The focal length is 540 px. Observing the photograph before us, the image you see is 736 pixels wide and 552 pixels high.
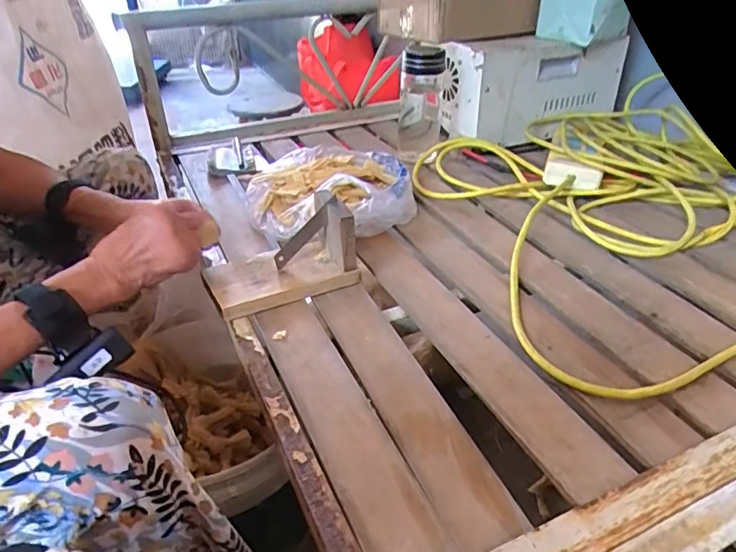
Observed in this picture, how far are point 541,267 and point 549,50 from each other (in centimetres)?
44.8

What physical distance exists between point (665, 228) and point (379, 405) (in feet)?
1.66

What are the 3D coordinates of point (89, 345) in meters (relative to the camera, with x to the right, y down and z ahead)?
(-0.239, 0.060, 0.467)

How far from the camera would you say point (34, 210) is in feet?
2.07

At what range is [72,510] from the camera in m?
0.34

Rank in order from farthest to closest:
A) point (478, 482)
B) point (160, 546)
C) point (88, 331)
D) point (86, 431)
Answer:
point (88, 331) → point (478, 482) → point (160, 546) → point (86, 431)

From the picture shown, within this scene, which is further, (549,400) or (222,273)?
(222,273)

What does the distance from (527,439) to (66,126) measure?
74.1 cm

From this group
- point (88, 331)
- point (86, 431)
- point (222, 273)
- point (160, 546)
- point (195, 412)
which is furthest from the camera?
point (195, 412)

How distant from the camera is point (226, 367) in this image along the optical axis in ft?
2.48

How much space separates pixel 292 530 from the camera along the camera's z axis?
0.68 m

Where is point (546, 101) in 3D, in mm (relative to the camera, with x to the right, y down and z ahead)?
(304, -297, 921)

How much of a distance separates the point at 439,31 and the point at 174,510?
0.78m

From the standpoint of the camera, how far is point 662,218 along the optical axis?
2.451 feet

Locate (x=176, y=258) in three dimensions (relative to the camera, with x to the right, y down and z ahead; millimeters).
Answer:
(-176, -16, 498)

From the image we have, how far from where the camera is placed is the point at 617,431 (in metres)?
0.45

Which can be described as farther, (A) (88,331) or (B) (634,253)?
(B) (634,253)

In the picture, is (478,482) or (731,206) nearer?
(478,482)

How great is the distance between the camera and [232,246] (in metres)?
0.73

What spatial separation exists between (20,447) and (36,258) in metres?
0.37

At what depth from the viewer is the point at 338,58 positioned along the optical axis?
1593mm

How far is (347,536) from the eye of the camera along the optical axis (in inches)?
14.80

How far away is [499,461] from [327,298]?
0.44 metres
